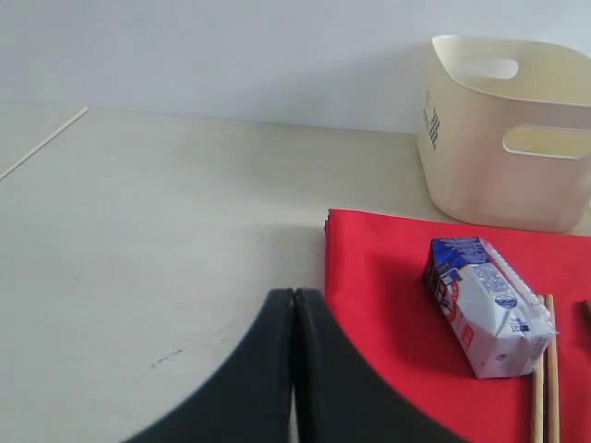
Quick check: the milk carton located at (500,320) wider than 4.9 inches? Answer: No.
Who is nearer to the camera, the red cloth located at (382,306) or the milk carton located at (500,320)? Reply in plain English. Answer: Of the red cloth located at (382,306) and the milk carton located at (500,320), the lower depth value goes to the milk carton.
